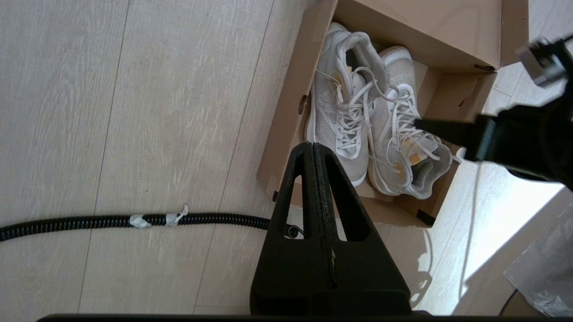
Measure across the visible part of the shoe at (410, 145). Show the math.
True span ≈ 25.0 cm
Edges: (410, 55), (410, 194)
Span in the image = 194 - 55 = 139 px
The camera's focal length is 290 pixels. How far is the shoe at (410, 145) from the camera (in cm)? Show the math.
Distance from the camera = focal length × true span / span in the image = 290 × 25.0 / 139 = 52.2 cm
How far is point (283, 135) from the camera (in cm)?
46.2
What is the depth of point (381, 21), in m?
0.447
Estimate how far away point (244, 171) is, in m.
0.551
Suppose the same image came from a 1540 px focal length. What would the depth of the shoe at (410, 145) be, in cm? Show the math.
Distance from the camera = focal length × true span / span in the image = 1540 × 25.0 / 139 = 277.0 cm
